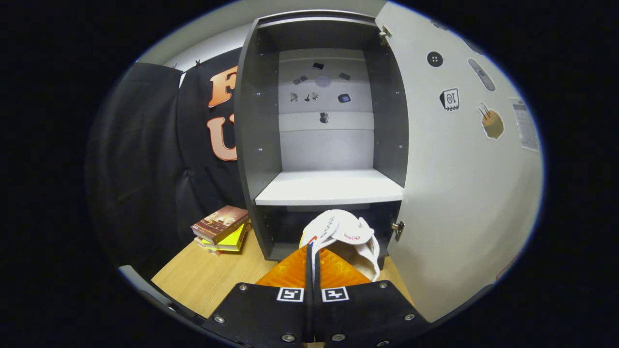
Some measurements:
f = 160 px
Q: Find the distance between the cabinet at (329, 131) and the camera. [centimeters]
A: ~52.7 cm
Q: Which is at less depth: the spot at pixel (263, 289) or the spot at pixel (290, 277)?
A: The spot at pixel (263, 289)
Q: What's the distance from my viewpoint to the table at (208, 278) (centimeters)?
A: ~33.9 cm
Q: Need depth of the spot at pixel (182, 206) from the camera. [centimeters]
A: ~73.2 cm
